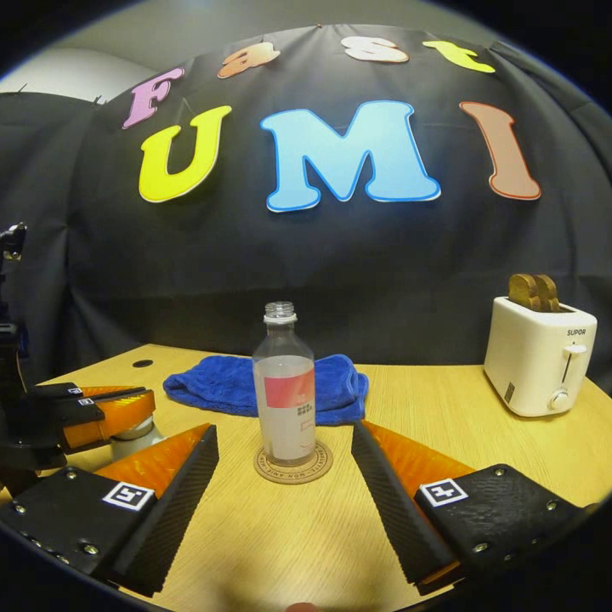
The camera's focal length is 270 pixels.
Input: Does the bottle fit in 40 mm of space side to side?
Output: Nope.
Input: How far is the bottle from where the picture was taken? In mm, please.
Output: The bottle sits about 245 mm away.
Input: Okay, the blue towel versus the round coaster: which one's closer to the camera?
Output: The round coaster.
